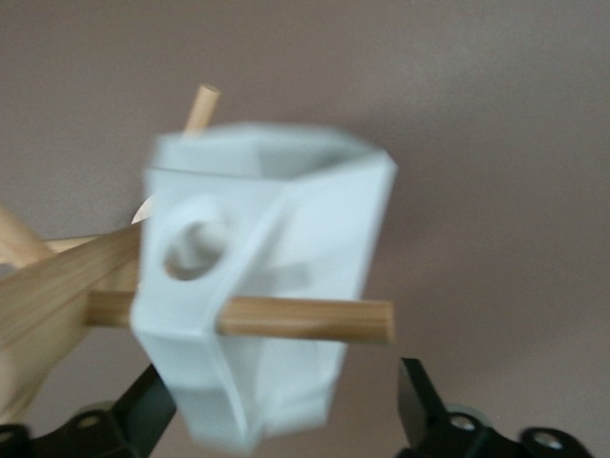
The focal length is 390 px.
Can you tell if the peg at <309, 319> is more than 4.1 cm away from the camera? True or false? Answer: true
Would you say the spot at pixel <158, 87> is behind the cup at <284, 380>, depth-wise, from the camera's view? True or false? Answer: true
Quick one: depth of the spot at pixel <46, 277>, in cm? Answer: 10 cm
